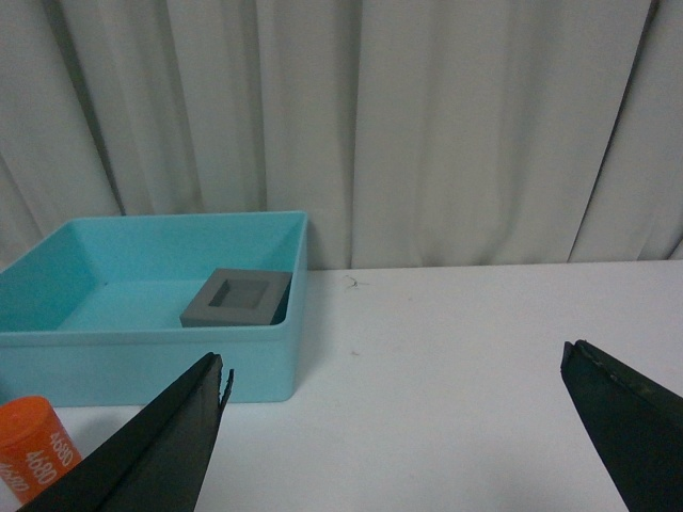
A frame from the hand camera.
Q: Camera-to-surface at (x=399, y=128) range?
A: About 50.0 cm.
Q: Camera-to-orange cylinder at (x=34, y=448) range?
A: About 30.1 cm.
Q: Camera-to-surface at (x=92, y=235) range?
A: About 56.8 cm.
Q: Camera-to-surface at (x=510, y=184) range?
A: About 56.1 cm.
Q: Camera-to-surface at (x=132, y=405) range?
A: About 41.8 cm.
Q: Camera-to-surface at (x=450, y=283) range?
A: About 59.0 cm.
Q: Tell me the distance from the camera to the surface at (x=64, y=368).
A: About 38.3 cm.
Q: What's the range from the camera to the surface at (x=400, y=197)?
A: About 55.6 cm.
